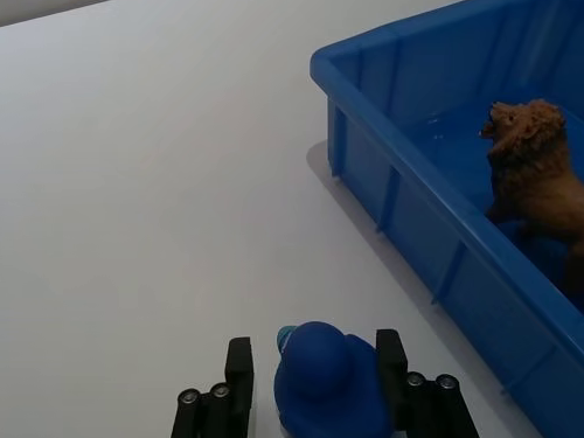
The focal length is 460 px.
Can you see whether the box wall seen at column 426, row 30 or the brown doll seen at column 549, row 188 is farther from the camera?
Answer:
box wall
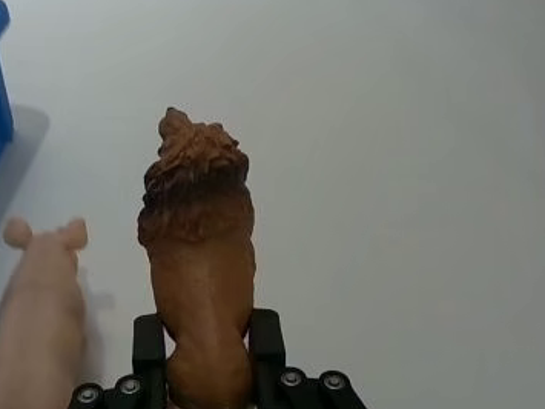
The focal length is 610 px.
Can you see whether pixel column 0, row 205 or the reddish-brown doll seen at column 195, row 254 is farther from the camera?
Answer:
pixel column 0, row 205
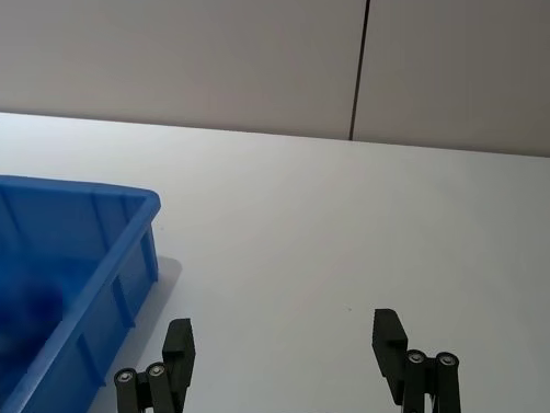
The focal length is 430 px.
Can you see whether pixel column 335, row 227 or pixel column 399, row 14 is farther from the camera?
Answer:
pixel column 399, row 14
